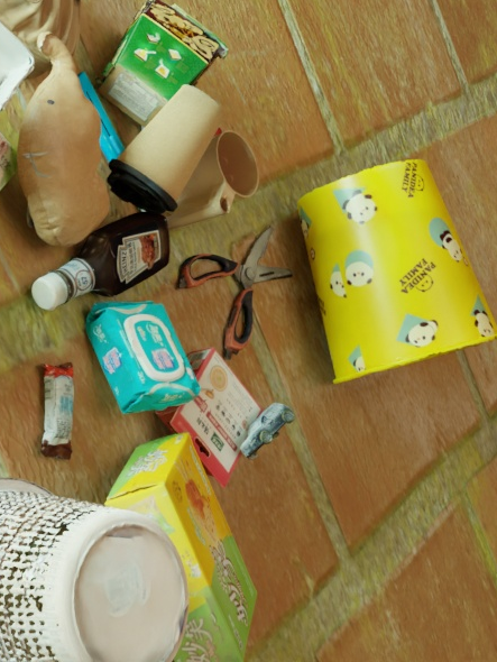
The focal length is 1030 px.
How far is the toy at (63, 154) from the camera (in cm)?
109.8
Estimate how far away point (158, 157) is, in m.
1.121
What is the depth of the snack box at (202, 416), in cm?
121.9
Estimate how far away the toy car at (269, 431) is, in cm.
122.0
